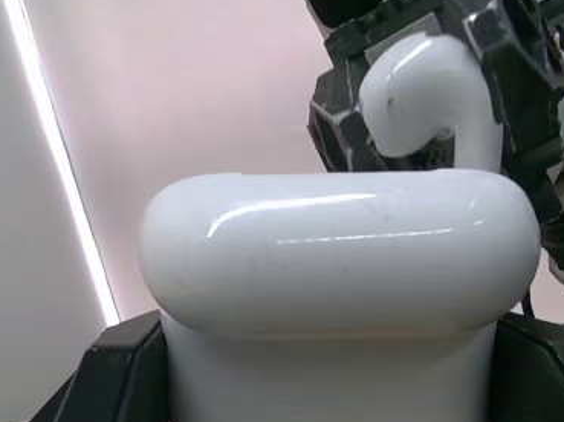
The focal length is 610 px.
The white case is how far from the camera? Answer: From the look of it, the white case is 79 millimetres from the camera.
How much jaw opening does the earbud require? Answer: Side to side, the width of the earbud is about 28 millimetres.
